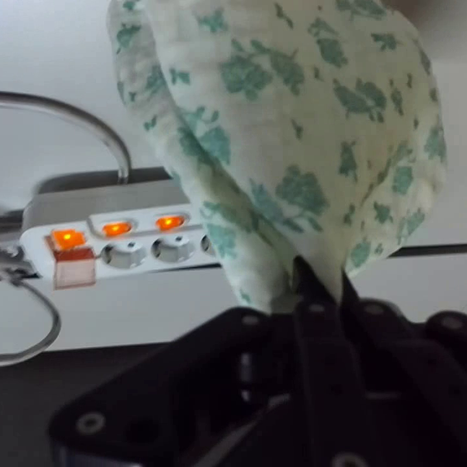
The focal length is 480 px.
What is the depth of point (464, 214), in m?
0.502
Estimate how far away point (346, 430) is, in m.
0.075
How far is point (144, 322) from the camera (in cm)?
57.7
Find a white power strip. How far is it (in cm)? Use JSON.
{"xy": [79, 211], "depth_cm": 37.2}
